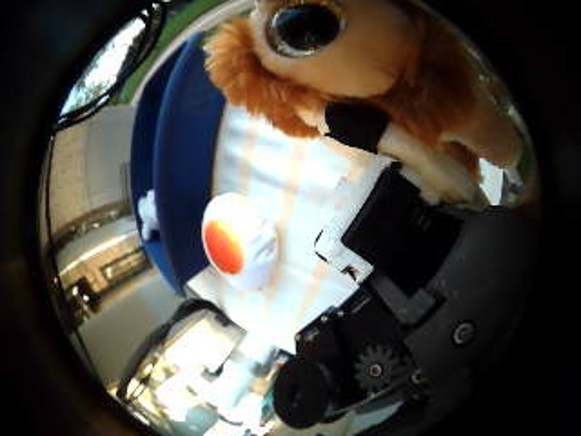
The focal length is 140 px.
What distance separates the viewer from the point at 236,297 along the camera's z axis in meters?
0.27

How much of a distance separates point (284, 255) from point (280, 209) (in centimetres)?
6.2

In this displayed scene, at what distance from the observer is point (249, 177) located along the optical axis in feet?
0.56

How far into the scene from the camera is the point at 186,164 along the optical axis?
0.14m

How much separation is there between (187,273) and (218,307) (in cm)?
24.0

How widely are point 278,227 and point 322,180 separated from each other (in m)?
0.08

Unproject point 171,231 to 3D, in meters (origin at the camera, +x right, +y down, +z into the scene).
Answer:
(-0.152, 0.022, 0.144)

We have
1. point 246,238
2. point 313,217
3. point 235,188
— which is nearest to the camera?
point 246,238

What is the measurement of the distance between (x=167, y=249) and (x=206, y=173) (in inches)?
4.67

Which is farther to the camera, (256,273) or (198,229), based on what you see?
(198,229)

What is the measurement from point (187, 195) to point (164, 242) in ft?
0.23

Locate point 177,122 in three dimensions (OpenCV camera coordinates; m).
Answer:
(-0.121, -0.099, 0.103)

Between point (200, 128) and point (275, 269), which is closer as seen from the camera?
point (200, 128)

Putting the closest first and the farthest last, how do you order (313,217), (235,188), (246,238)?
(246,238) → (313,217) → (235,188)

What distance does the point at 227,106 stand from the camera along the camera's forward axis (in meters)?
0.15

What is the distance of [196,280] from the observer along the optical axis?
0.34m

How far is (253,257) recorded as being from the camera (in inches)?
4.97

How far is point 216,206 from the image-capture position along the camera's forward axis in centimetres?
13.5

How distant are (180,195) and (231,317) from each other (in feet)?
1.22

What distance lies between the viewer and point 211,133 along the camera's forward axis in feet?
0.51

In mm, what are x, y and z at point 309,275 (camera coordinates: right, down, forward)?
(28, 81, 172)

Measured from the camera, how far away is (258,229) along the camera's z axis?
131 mm
